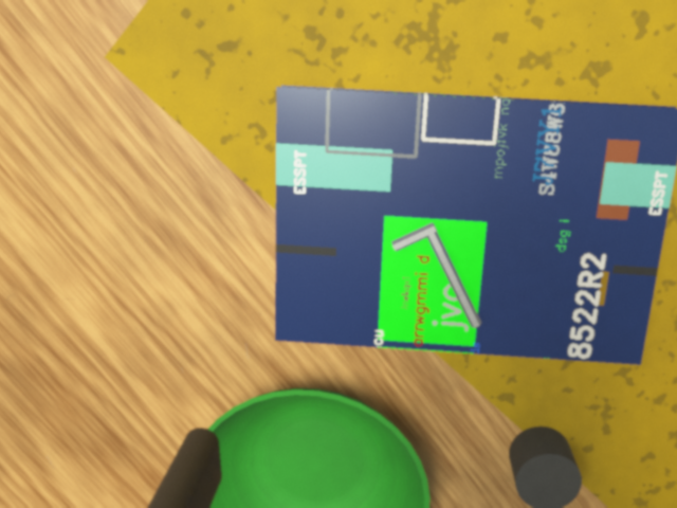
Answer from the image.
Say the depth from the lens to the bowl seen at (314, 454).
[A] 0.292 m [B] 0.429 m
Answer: [B] 0.429 m
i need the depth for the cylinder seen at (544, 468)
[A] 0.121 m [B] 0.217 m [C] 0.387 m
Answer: [C] 0.387 m
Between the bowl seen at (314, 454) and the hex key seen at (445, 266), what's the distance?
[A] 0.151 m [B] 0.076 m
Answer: [A] 0.151 m
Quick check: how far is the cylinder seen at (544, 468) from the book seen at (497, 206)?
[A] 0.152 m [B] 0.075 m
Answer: [A] 0.152 m
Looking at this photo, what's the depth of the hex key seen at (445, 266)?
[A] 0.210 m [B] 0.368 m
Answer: [B] 0.368 m
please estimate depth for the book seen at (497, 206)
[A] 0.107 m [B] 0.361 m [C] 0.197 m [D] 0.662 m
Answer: [B] 0.361 m
